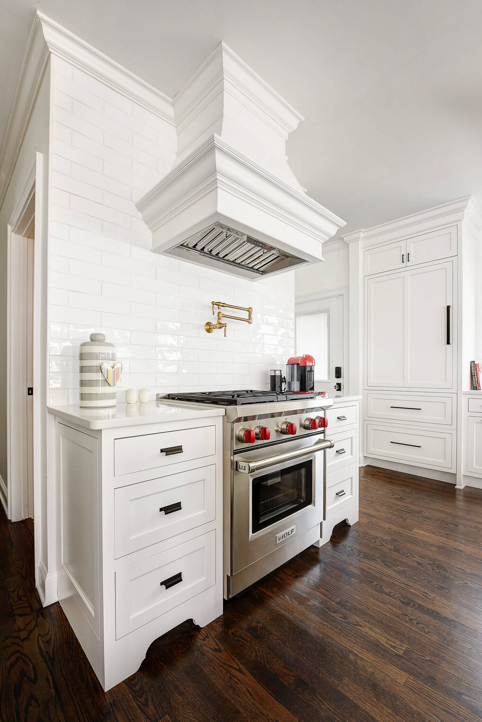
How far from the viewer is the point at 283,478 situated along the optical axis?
1747mm

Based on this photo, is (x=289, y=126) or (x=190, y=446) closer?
(x=190, y=446)

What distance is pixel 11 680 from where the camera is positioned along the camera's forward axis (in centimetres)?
113

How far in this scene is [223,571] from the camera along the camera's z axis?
4.84ft

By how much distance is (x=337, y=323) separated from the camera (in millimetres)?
4391

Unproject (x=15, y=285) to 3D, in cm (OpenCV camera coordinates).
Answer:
(-160, -54, 240)

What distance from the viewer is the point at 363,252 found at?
13.4 ft

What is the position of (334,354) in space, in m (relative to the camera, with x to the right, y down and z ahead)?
(1.24, -0.09, 4.45)

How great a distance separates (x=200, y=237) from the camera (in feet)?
5.95

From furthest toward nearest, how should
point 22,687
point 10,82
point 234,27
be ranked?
point 10,82 → point 234,27 → point 22,687

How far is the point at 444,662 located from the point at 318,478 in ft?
2.88

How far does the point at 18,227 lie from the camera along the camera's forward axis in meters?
2.29

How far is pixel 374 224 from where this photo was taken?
152 inches

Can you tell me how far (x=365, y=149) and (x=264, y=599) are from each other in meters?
3.01

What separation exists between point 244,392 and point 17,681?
1486mm

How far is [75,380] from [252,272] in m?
1.37

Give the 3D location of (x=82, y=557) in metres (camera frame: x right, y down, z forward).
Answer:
(-0.60, 0.74, 1.27)

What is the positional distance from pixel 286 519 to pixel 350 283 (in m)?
3.20

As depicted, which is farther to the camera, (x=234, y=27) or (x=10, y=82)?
(x=10, y=82)

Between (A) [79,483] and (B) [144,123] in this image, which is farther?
(B) [144,123]

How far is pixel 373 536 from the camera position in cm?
217

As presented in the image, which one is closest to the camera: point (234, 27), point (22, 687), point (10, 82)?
point (22, 687)

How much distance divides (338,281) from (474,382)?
1.92 meters
